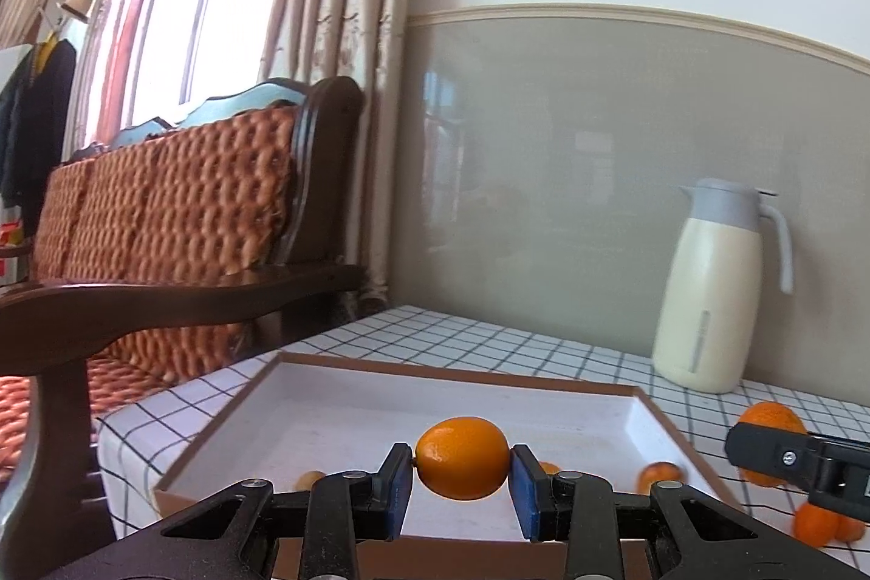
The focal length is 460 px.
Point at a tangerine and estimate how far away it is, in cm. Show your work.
Position in the image: (463, 453)
Endpoints: (462, 417), (462, 500)
Size in the image = 500 - 417 = 83 px
True size ≈ 2.6 cm
Depth = focal length · true size / size in the image = 460 · 2.6 / 83 = 14.4 cm
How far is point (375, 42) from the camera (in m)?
0.682
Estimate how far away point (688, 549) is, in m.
0.066
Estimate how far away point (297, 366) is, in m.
0.383
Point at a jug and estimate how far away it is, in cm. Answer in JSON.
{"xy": [709, 308], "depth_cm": 49.8}
